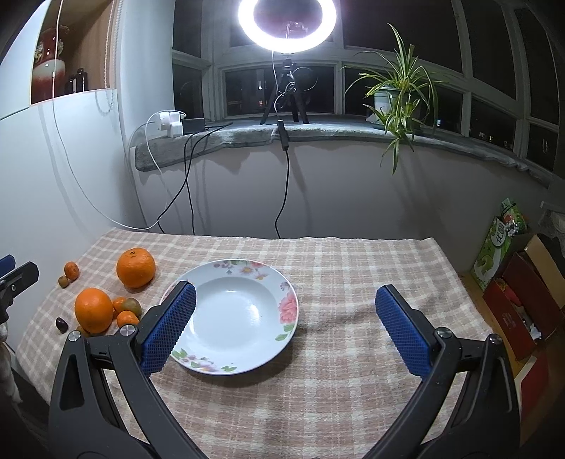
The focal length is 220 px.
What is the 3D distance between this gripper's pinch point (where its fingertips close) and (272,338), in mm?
128

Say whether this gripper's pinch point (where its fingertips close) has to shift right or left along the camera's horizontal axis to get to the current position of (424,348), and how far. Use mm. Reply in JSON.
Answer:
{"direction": "right", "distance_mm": 50}

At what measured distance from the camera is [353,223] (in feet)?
1.847

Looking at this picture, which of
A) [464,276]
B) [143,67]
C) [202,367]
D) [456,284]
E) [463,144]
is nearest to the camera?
[202,367]

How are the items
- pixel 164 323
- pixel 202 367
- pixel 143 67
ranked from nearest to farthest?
pixel 164 323 → pixel 202 367 → pixel 143 67

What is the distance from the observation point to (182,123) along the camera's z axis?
1.619 feet

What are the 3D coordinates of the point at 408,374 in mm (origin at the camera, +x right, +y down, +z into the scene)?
(140, 169, 170)

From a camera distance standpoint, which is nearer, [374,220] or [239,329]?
[239,329]

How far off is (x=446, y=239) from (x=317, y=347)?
58.5cm

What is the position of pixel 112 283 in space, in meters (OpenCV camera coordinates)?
(-0.321, 0.113, 0.303)

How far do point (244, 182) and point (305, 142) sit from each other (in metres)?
0.183

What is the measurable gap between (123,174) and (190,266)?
1.426 feet

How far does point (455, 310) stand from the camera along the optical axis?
0.231m

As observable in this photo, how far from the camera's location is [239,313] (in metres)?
0.267

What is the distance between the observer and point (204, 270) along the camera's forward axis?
0.998ft

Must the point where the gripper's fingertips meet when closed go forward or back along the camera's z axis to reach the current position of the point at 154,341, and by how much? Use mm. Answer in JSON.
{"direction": "back", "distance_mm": 67}

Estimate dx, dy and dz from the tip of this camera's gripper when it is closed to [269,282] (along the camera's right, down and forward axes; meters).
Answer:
(-0.021, 0.045, 0.160)

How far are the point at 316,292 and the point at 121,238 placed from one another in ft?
1.560

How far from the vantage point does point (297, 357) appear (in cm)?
21.2

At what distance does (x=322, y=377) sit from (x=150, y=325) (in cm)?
19.6

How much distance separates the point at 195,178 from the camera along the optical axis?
1.801ft

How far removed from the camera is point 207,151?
50.1 cm

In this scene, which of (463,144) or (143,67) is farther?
(143,67)

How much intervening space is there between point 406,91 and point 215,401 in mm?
612

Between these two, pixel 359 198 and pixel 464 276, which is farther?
pixel 464 276

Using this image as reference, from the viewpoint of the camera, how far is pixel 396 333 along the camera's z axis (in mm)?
80

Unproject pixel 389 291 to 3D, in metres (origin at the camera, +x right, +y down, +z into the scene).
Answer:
(0.052, 0.034, 0.095)
